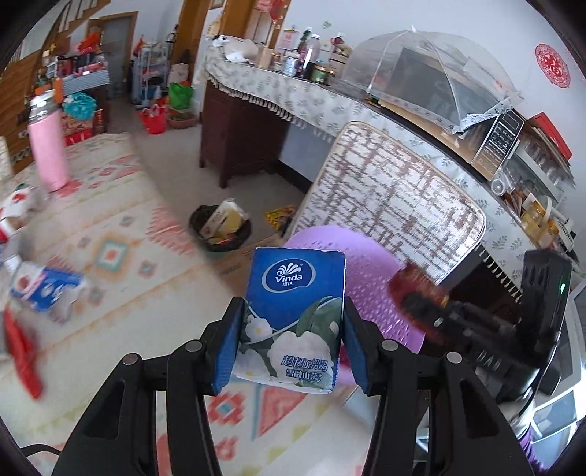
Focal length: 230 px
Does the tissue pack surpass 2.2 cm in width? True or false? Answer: True
